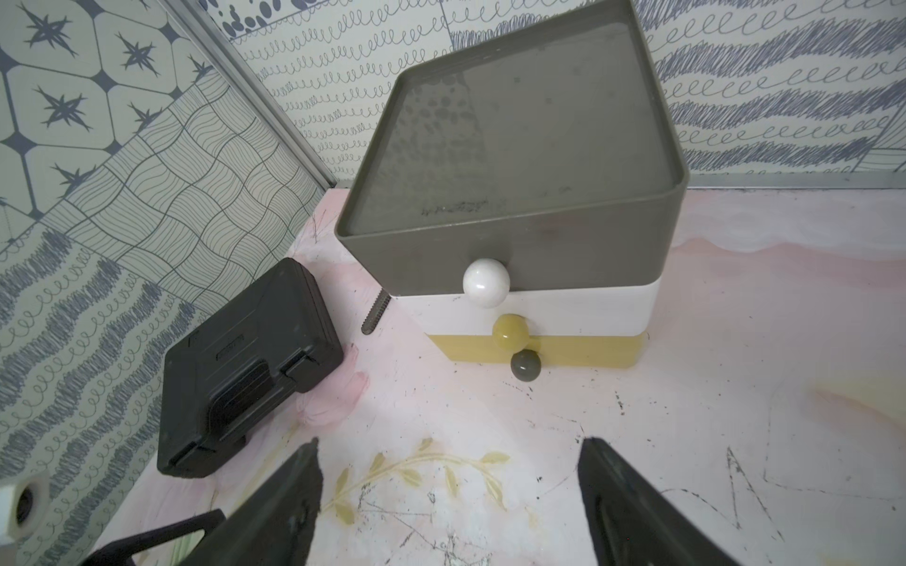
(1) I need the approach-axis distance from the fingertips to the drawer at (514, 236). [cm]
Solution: 10.3
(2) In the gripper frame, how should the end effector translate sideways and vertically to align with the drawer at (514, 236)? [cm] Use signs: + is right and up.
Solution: (3.4, 2.9)
